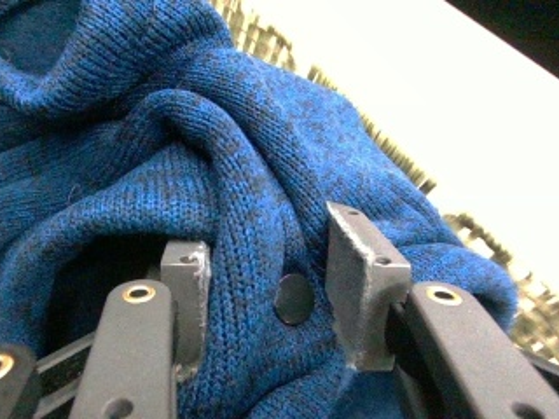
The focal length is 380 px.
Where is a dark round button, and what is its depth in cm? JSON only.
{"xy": [292, 297], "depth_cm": 9.1}
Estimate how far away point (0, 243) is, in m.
0.093
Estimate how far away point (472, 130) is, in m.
0.418
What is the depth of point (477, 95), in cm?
46.6
